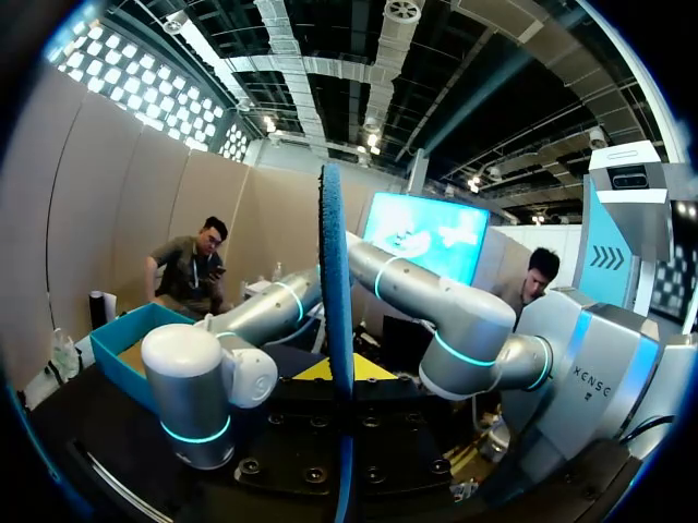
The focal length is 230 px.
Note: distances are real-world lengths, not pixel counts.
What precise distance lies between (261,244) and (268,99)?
15.676ft

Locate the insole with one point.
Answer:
[333, 326]

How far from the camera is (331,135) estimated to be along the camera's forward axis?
6.34m

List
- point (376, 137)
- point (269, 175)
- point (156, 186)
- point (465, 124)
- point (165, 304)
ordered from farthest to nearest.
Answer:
1. point (376, 137)
2. point (465, 124)
3. point (269, 175)
4. point (156, 186)
5. point (165, 304)

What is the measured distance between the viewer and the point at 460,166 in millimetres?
5579

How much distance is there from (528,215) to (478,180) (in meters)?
2.35

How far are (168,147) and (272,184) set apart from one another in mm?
1284

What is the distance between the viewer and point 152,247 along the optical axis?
1.74 meters

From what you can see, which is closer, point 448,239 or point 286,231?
point 448,239

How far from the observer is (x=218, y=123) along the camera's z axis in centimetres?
472.8

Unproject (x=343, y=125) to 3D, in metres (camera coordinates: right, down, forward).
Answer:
(-0.121, -3.981, 5.661)

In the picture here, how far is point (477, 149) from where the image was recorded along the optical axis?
473.8cm

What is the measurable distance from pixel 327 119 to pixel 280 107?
1.36 meters

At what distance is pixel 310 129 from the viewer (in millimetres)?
5588

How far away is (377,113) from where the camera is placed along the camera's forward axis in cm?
408.9

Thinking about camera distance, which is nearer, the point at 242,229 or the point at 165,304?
the point at 165,304

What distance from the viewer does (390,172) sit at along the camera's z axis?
715.7 cm

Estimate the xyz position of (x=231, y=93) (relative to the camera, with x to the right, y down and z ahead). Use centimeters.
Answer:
(-293.9, -441.5, 406.9)
